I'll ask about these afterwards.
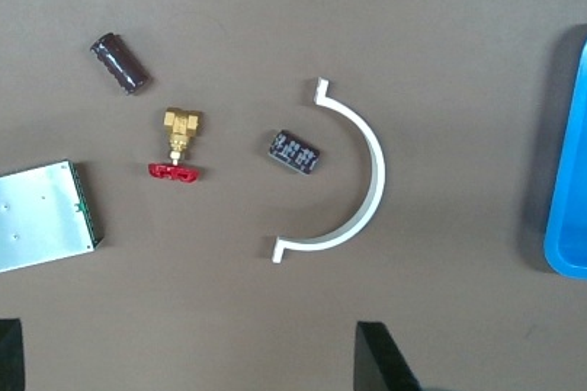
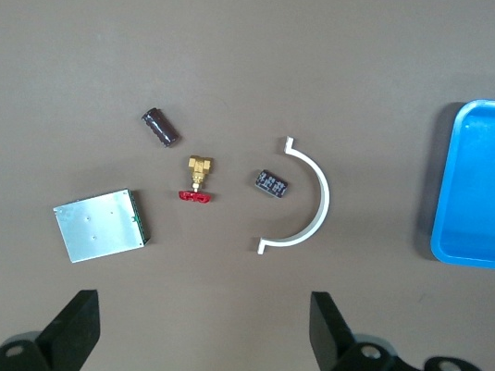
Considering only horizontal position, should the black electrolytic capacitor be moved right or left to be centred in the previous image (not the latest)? right
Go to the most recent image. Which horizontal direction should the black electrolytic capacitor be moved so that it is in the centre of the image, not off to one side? right
